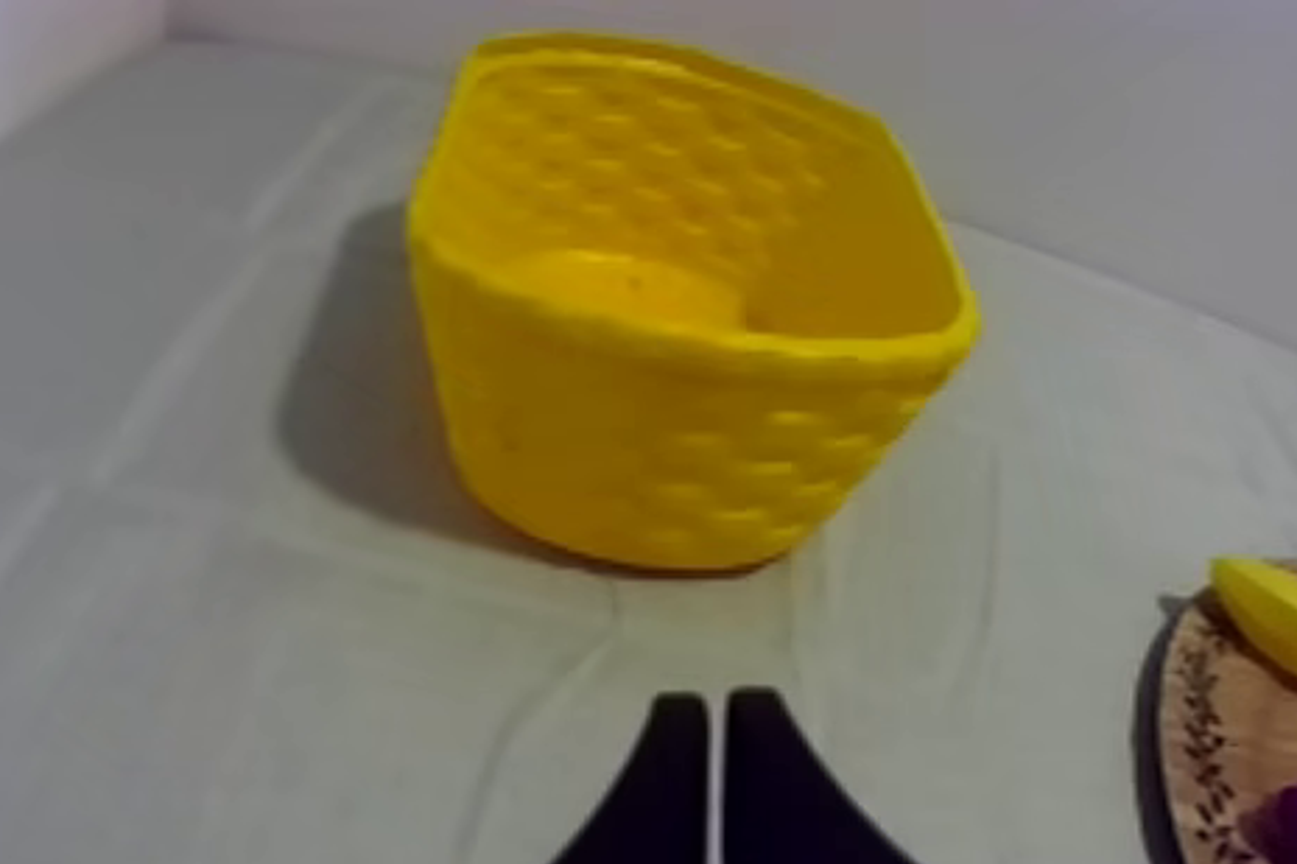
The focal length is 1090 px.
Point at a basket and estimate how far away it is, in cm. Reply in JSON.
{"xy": [725, 236], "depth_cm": 51.2}
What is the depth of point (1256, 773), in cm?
38.5
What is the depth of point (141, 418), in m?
0.39
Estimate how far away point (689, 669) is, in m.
0.36
